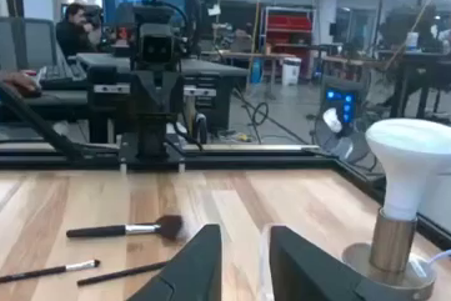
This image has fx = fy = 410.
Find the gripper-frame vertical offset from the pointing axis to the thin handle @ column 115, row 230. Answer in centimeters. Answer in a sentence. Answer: The up/down move of the end effector in its own frame that lines it up with the thin handle @ column 115, row 230 is 19.8 cm down.
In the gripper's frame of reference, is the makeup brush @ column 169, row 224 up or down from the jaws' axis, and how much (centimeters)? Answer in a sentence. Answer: The up/down offset of the makeup brush @ column 169, row 224 from the tool axis, in the tool frame, is 20.2 cm down.
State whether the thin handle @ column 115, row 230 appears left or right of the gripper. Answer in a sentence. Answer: For alignment with the thin handle @ column 115, row 230, the direction of travel is left.
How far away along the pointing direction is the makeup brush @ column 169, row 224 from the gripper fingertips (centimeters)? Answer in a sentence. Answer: Along where the gripper points, the separation between its tips and the makeup brush @ column 169, row 224 is 38.5 cm.
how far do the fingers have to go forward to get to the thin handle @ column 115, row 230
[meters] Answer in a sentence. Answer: The thin handle @ column 115, row 230 lies ahead of the gripper tips, along the gripper axis, by 0.359 m.
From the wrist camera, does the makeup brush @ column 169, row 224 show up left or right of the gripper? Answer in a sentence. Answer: Horizontally, the makeup brush @ column 169, row 224 is offset from the gripper to the left.
